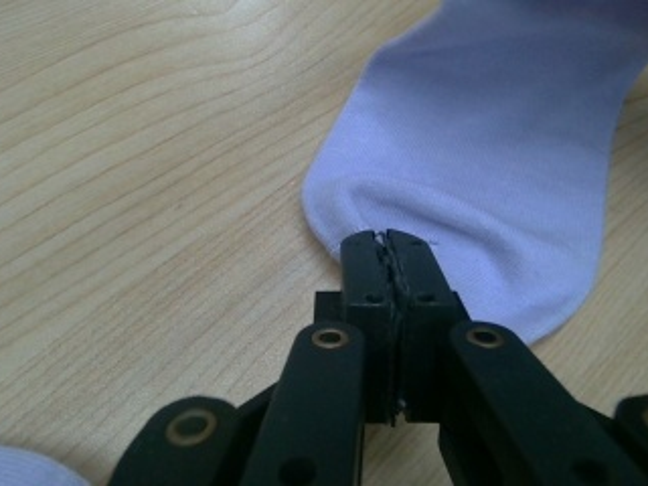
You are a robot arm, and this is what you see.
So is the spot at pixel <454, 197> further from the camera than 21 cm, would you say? nope
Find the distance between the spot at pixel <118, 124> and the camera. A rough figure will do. 14 cm
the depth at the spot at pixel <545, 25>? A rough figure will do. 14 cm
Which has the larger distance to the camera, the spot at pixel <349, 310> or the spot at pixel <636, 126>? the spot at pixel <636, 126>
